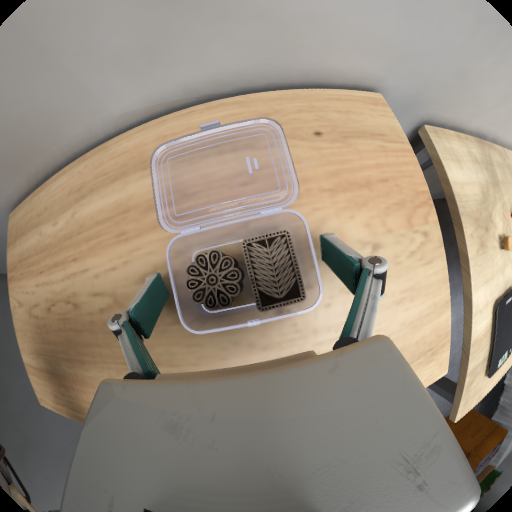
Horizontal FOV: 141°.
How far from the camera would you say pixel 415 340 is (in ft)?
0.617

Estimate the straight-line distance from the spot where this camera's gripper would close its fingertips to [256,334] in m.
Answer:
0.074

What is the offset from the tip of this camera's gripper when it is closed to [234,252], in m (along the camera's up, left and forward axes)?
(0.013, 0.008, 0.031)

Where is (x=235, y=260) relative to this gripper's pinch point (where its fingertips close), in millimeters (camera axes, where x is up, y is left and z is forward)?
(5, 5, 7)

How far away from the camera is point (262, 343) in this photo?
19.5 centimetres

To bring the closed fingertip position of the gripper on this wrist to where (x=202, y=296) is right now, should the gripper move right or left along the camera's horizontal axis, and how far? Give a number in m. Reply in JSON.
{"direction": "left", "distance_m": 0.032}

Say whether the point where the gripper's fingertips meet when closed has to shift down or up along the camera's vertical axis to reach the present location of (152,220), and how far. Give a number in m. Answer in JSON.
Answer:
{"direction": "up", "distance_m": 0.049}

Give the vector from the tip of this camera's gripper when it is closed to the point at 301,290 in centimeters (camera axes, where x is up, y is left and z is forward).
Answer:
(-1.9, -5.0, -0.6)

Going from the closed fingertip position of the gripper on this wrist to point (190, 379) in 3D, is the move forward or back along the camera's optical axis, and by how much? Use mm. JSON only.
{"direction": "back", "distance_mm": 122}

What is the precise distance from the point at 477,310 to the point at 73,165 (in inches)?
32.11

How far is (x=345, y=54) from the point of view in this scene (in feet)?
0.517

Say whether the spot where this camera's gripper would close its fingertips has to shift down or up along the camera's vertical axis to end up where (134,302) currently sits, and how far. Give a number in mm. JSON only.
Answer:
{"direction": "down", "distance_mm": 24}

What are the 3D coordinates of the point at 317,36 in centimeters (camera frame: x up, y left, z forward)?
(25.1, -7.0, 13.3)

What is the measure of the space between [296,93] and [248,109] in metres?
0.073

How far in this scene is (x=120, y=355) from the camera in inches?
7.75

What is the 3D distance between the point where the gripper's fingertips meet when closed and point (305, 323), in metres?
0.088

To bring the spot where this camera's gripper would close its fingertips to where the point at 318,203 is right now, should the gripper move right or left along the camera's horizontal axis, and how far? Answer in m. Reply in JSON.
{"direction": "right", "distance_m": 0.078}

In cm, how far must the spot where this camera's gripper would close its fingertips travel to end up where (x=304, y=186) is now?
10.9

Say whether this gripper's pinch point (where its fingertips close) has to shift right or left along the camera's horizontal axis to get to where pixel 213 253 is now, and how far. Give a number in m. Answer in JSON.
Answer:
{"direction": "left", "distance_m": 0.022}

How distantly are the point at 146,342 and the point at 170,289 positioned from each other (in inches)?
2.83
